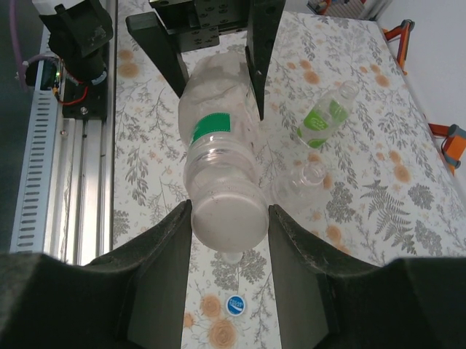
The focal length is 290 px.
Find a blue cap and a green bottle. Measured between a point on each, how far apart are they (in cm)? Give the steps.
Blue cap: at (235, 305), depth: about 41.9 cm
Green bottle: at (327, 116), depth: about 48.5 cm
Gap across the image: about 33.0 cm
Depth gap = 48.5 - 41.9 = 6.6 cm
Straight-line distance = sqrt(gap across the image^2 + depth gap^2) = sqrt(33.0^2 + 6.6^2) = 33.7 cm
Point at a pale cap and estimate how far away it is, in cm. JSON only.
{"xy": [228, 218], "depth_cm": 13.7}
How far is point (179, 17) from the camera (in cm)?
22.5
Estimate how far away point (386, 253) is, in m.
0.522
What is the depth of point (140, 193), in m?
0.466
